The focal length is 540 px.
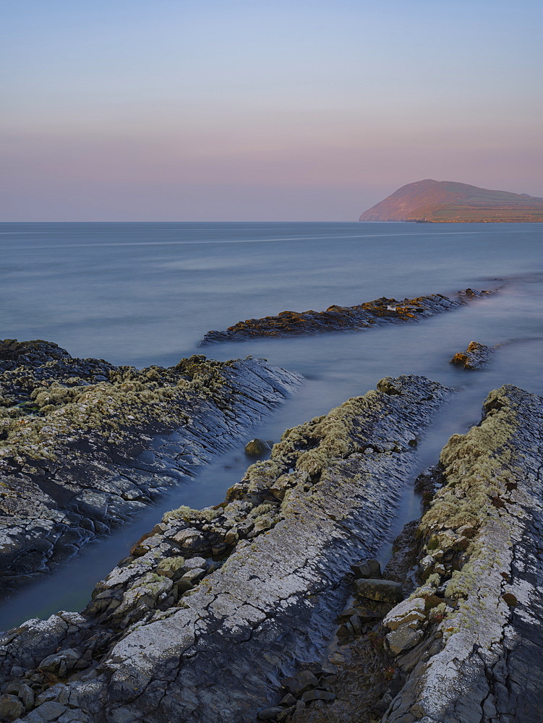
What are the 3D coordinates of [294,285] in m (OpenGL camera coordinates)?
(1.84, 6.00, -43.03)

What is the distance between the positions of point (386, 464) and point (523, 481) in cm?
241

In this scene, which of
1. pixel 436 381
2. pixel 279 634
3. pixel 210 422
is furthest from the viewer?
pixel 436 381

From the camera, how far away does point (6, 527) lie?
759cm

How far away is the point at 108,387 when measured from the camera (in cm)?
1242

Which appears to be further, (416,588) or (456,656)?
(416,588)

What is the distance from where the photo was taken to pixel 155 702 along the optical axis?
4.70 m

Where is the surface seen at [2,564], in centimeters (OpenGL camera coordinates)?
(-356, -268, -717)

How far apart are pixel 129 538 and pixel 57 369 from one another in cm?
912

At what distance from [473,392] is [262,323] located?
11528 mm

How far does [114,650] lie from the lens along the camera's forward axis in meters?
5.18

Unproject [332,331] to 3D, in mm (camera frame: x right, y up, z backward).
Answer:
(2746, 1357, -24500)

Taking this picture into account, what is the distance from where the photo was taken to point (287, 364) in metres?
19.1

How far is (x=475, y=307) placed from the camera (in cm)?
3212

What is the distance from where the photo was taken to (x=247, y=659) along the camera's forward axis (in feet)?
17.4

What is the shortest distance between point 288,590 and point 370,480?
347 centimetres

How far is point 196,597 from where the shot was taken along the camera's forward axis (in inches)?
234

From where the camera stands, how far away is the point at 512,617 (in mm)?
5543

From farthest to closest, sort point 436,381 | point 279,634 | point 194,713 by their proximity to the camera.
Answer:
point 436,381 → point 279,634 → point 194,713

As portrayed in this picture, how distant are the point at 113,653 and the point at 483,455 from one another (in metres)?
6.84

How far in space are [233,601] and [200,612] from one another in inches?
15.3

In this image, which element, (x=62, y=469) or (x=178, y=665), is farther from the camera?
(x=62, y=469)

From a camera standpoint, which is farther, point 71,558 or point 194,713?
point 71,558
